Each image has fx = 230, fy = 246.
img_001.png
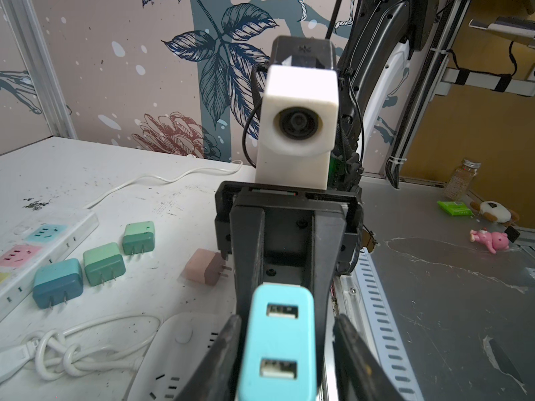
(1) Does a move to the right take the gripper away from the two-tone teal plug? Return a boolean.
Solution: True
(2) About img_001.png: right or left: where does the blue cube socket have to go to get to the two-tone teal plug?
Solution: Left
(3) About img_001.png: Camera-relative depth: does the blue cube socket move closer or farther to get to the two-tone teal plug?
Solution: Farther
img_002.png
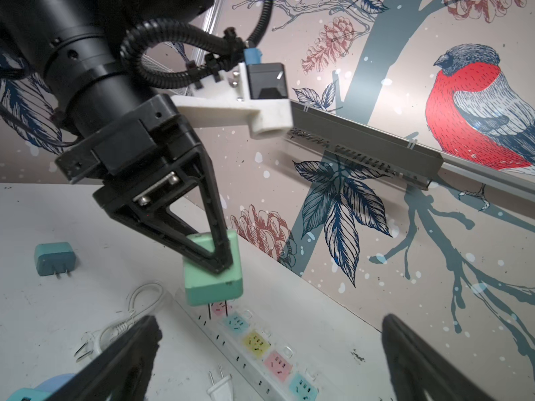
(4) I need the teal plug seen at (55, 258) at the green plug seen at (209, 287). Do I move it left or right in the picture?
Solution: Right
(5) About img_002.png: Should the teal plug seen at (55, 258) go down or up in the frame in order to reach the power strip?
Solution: Down
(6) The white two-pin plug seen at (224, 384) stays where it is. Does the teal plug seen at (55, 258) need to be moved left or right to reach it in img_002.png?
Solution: Right
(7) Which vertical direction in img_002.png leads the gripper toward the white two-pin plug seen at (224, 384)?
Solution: Down
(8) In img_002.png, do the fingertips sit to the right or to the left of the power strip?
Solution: Left
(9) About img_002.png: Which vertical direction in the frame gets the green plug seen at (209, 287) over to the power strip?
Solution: Down
